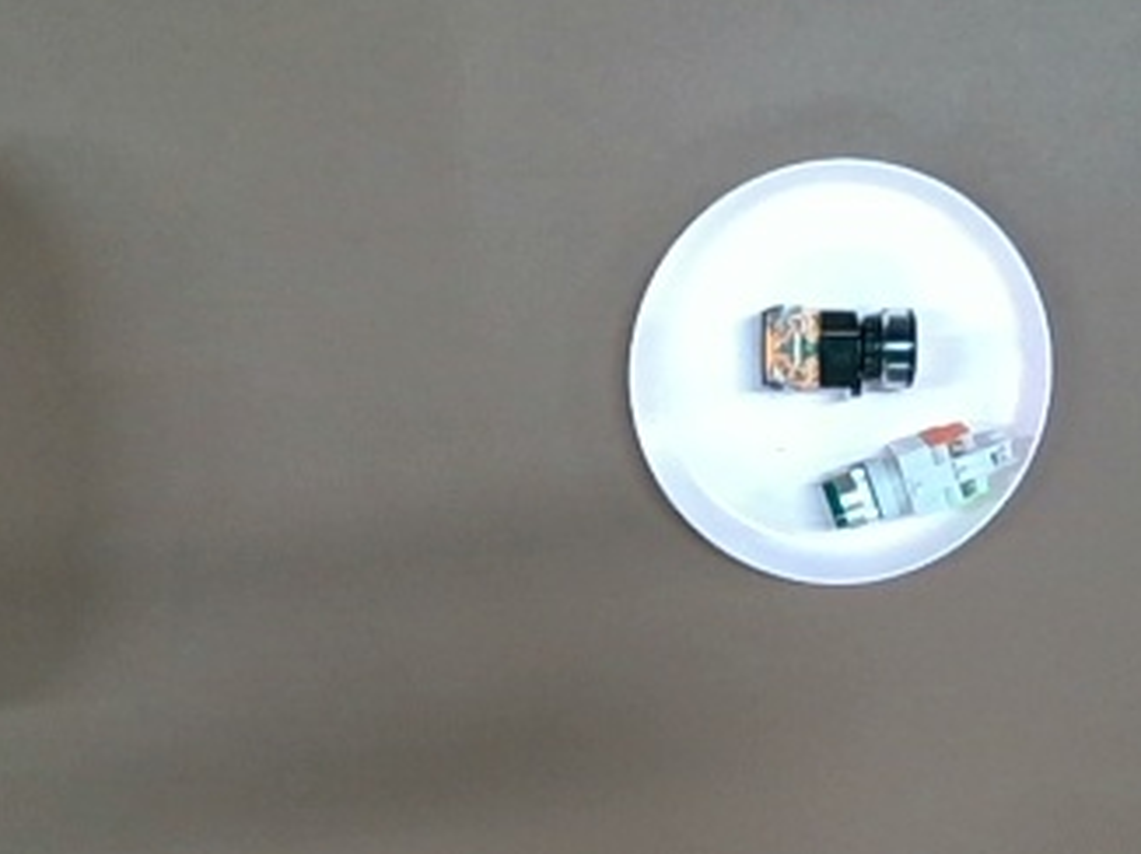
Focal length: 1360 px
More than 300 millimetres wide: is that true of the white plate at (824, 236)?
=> nope
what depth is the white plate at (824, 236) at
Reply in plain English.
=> Looking through the camera, the white plate at (824, 236) is about 59.1 centimetres away.
